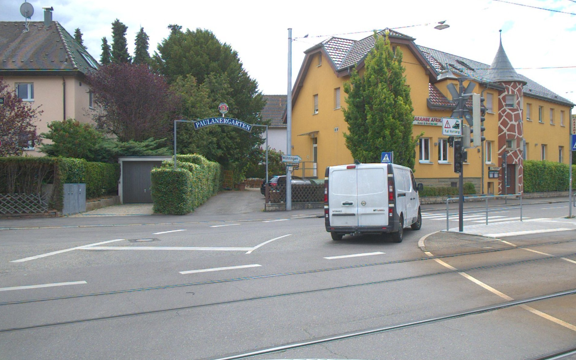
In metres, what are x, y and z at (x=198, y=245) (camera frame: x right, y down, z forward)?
(-2.22, 1.55, 12.23)

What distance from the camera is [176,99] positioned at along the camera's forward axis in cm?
3159

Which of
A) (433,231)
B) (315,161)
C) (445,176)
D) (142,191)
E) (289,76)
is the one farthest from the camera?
(315,161)

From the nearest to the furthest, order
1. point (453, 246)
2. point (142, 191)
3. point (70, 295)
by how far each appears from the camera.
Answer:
point (70, 295) → point (453, 246) → point (142, 191)

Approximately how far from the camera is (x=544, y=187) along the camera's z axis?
3870cm

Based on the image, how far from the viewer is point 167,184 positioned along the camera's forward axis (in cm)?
2153

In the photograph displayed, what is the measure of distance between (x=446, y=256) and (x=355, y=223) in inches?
98.6

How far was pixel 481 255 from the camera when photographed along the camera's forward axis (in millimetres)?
10035

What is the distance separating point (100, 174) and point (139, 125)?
572cm

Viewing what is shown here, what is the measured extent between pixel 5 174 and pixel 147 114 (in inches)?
409

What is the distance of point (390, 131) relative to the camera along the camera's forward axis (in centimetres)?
2700

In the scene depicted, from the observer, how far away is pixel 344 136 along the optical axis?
94.0ft

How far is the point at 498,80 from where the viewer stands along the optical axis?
35563 millimetres

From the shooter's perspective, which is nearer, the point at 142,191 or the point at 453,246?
the point at 453,246

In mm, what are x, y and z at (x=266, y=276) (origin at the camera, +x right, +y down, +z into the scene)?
(-345, 1501, 8046)

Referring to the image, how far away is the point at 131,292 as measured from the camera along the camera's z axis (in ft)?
23.0

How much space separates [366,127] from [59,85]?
18.8 m

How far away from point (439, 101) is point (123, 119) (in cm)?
1988

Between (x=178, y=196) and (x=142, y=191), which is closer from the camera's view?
(x=178, y=196)

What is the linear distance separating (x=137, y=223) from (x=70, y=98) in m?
15.1

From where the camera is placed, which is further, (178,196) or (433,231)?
(178,196)

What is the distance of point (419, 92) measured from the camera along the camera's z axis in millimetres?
31488

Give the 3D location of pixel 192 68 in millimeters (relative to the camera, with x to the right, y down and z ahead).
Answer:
(-7654, -8532, 39539)
